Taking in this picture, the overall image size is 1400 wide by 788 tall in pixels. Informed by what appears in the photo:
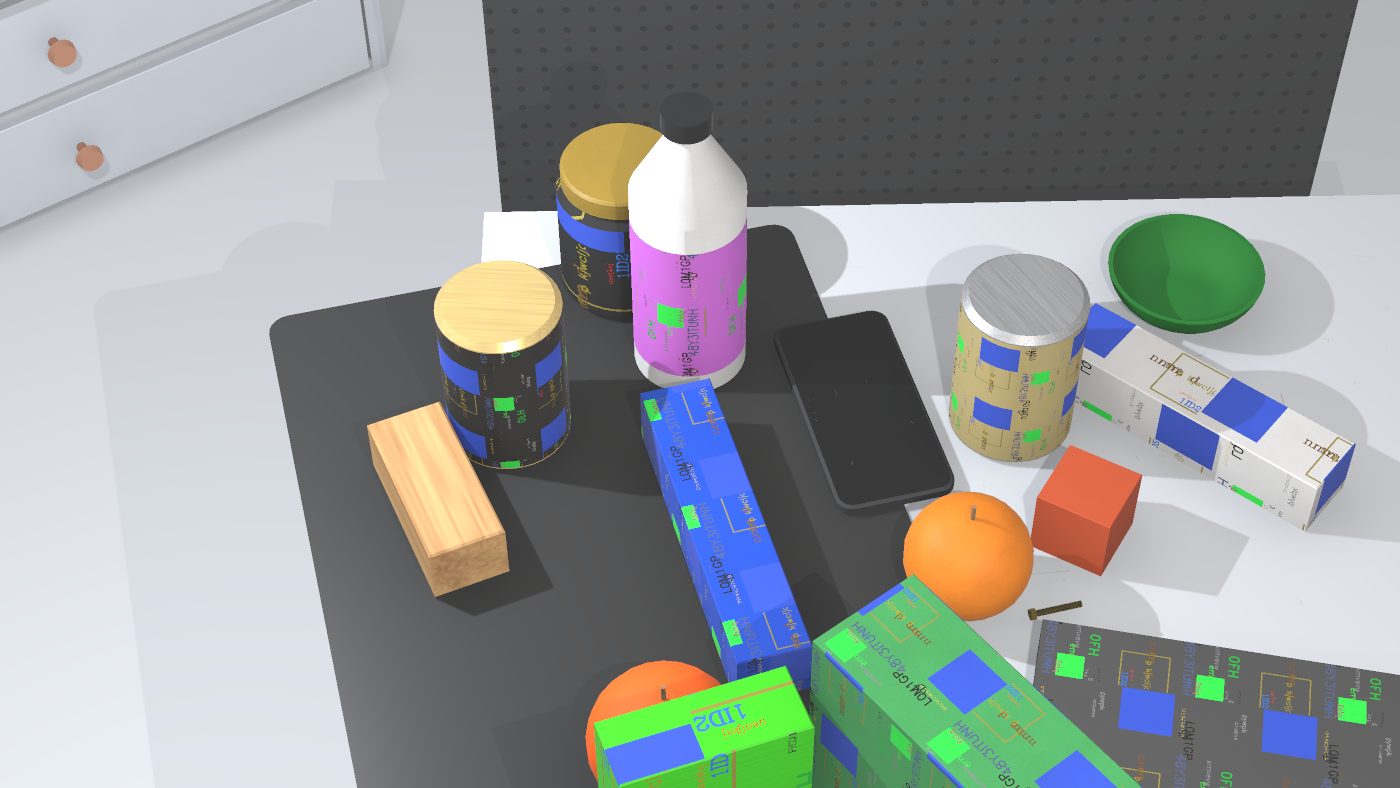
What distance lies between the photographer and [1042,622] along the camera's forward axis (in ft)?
4.373

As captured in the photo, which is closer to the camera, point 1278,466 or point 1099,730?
point 1099,730

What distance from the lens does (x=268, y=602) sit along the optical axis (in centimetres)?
216.4

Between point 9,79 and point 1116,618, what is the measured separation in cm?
140.4

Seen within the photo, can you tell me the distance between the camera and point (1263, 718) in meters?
1.290

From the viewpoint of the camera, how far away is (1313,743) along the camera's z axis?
1279 millimetres

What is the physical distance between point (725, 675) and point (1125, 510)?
24.8 centimetres

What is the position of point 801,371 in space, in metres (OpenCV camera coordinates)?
(0.062, -0.014, 1.485)

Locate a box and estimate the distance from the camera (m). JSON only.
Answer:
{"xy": [723, 534], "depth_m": 1.360}

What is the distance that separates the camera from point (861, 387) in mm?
1476

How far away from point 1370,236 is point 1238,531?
27.3 cm

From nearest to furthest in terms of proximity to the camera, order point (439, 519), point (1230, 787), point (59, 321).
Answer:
1. point (1230, 787)
2. point (439, 519)
3. point (59, 321)

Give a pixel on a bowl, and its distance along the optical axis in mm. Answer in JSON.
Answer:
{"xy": [1185, 273], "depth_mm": 1547}

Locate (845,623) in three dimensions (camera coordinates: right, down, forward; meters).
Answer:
(0.066, 0.104, 1.098)

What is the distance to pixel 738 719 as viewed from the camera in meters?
1.100

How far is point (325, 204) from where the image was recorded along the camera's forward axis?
2506 millimetres

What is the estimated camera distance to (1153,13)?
1765mm

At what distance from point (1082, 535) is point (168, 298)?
129.7cm

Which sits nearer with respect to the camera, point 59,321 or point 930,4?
point 930,4
